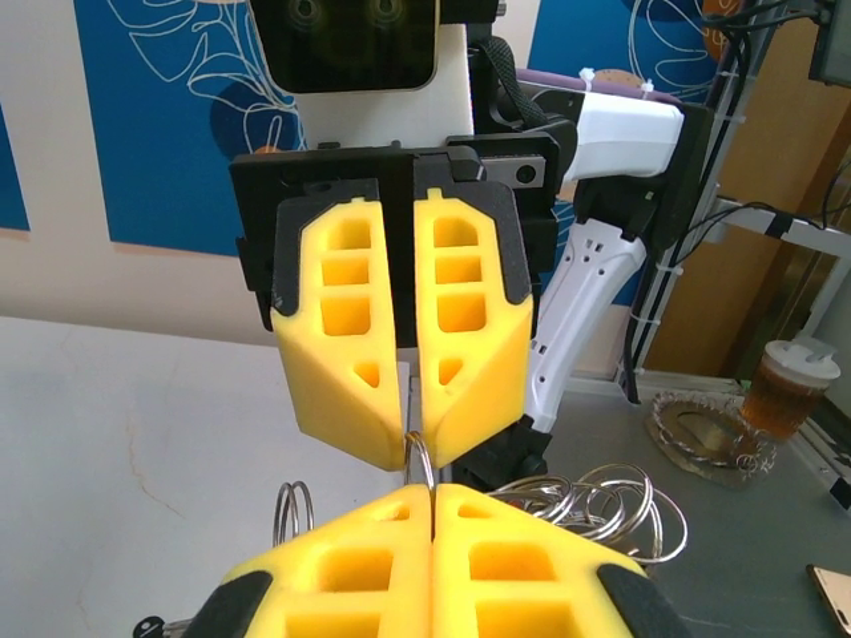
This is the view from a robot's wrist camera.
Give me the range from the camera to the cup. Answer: Approximately 27.2in
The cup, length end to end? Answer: Approximately 5.7in
